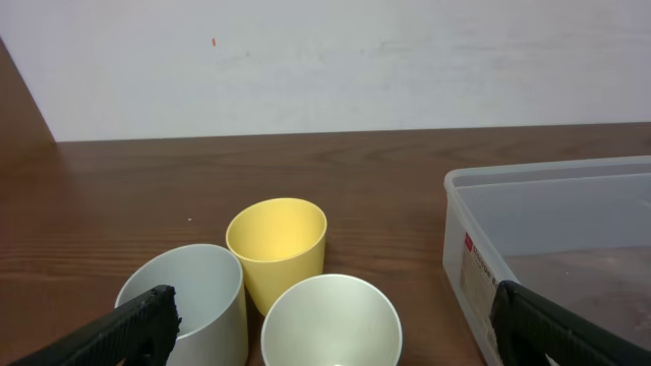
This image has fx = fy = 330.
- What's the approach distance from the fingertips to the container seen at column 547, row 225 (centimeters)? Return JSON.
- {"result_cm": 19}
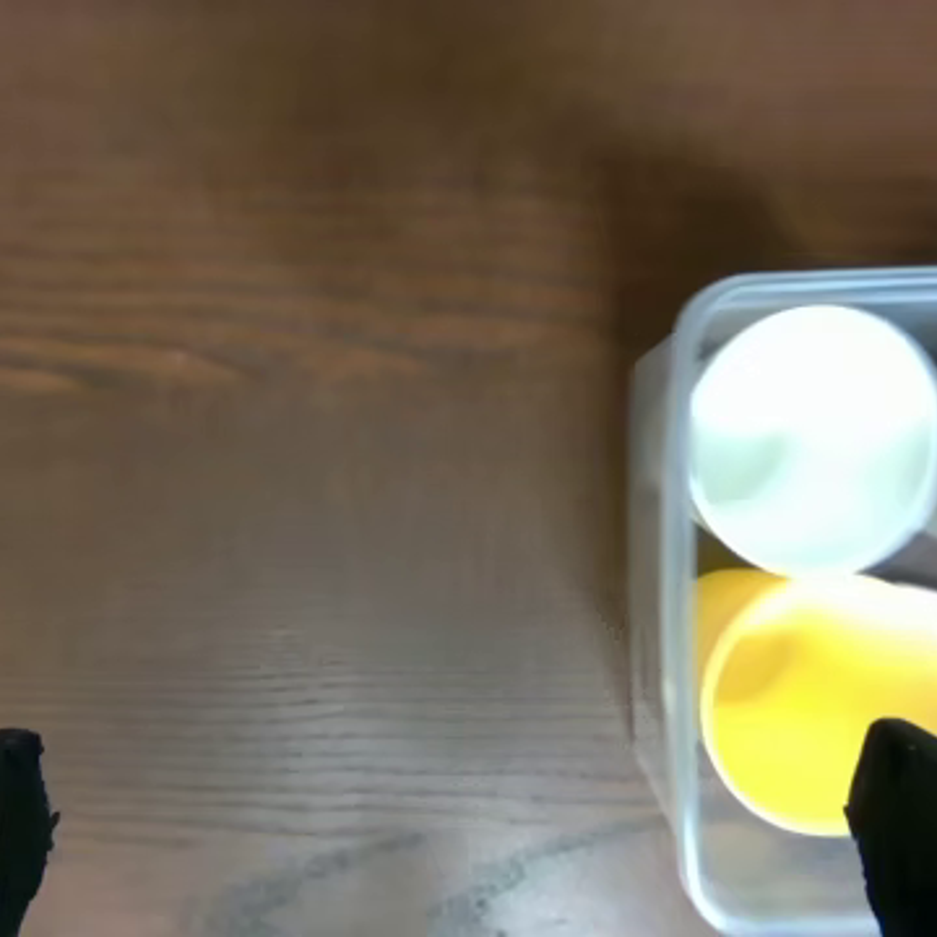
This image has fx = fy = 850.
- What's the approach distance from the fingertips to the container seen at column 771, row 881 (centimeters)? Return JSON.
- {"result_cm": 10}
